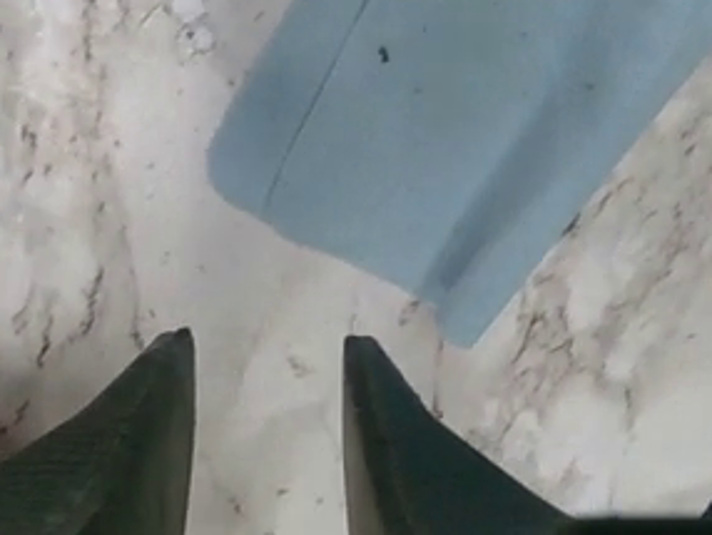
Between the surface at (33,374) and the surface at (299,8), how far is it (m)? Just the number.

0.100

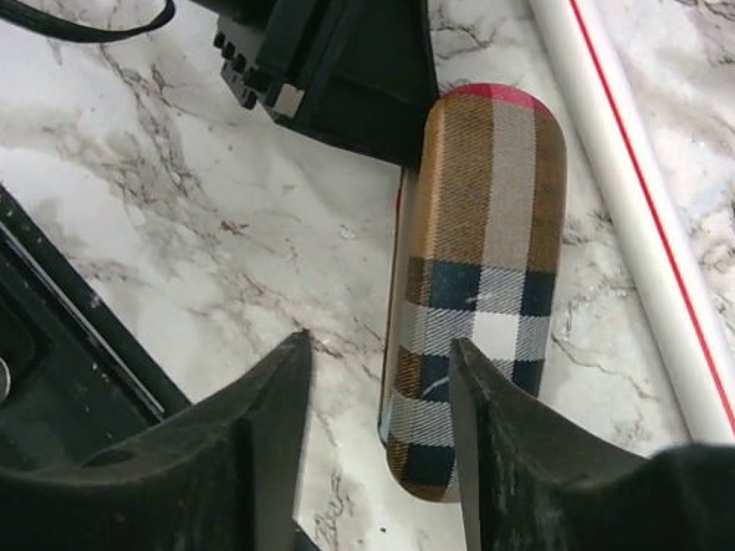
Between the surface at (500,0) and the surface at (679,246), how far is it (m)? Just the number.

0.139

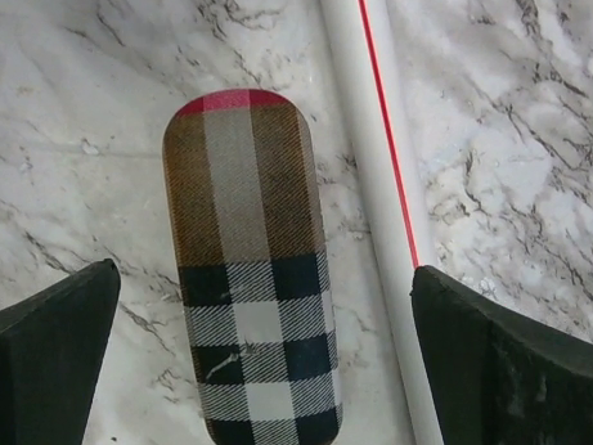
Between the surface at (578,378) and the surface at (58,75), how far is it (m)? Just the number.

0.221

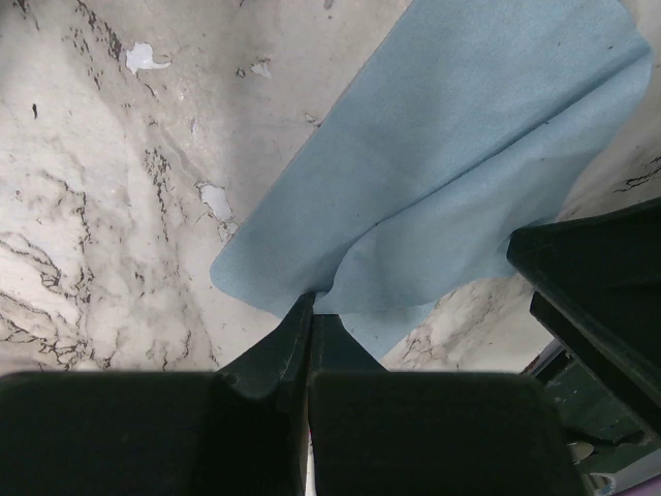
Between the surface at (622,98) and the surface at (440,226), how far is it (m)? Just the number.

0.058

